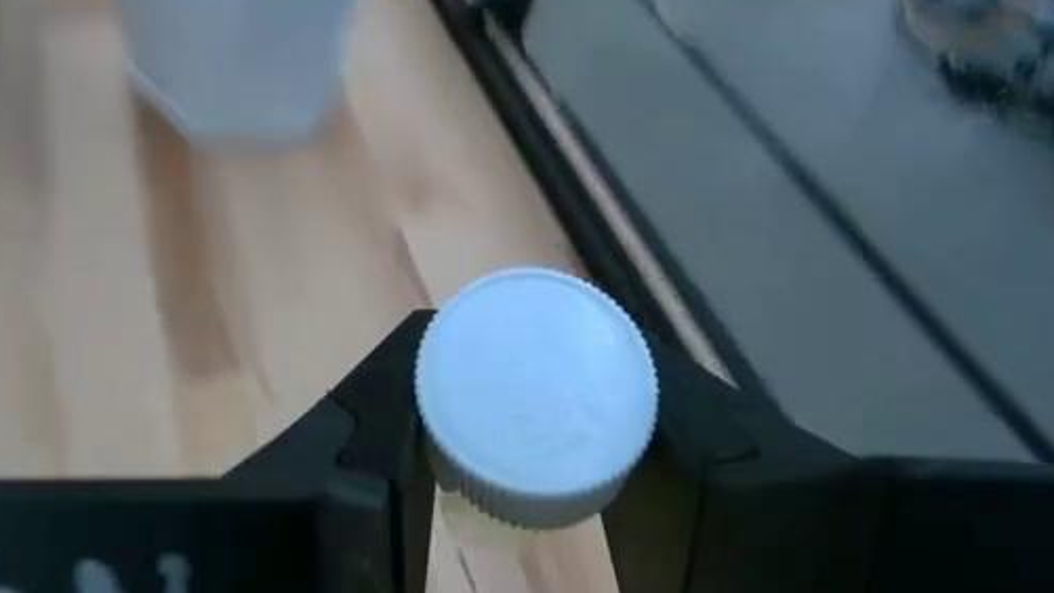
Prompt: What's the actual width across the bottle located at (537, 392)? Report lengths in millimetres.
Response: 25 mm.

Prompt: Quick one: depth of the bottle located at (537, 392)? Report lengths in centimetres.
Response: 6.9 cm.

